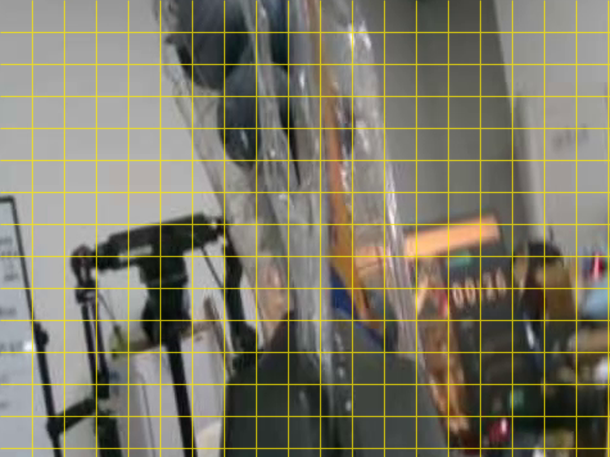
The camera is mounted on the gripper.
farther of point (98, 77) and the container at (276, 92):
point (98, 77)
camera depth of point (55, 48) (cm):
258.1
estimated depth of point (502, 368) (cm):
130.8
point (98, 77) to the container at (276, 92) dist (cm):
279.6
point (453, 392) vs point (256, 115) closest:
point (256, 115)
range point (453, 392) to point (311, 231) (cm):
117.2
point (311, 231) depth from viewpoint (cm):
13.3
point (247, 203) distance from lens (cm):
15.2
